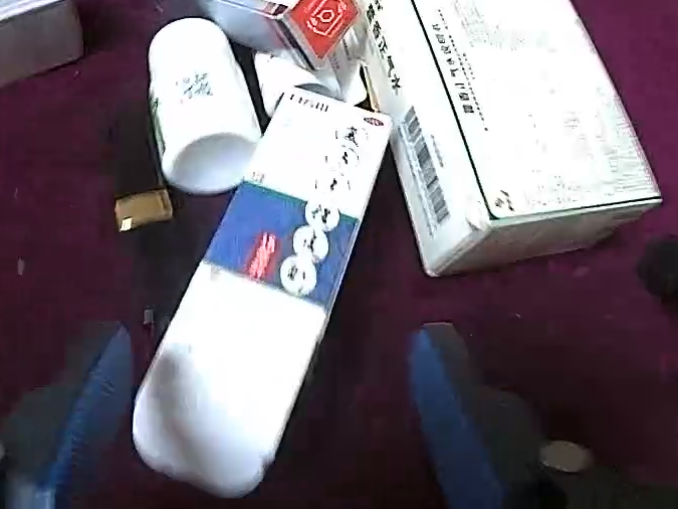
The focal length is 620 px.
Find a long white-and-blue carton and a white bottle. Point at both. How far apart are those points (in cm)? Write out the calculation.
Long white-and-blue carton: at (266, 278), depth ≈ 15.4 cm
White bottle: at (201, 107), depth ≈ 19.3 cm
Difference in the image plane ≈ 5.2 cm
Depth difference = 19.3 − 15.4 = 3.9 cm
Total distance = √(difference in the image plane² + depth difference²) = √(5.2² + 3.9²) = 6.5 cm
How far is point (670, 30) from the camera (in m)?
0.287
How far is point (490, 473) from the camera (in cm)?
7.3
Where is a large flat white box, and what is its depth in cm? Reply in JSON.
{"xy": [507, 107], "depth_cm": 17.3}
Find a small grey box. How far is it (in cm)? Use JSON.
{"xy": [15, 21], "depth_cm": 20.9}
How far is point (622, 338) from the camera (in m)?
0.184
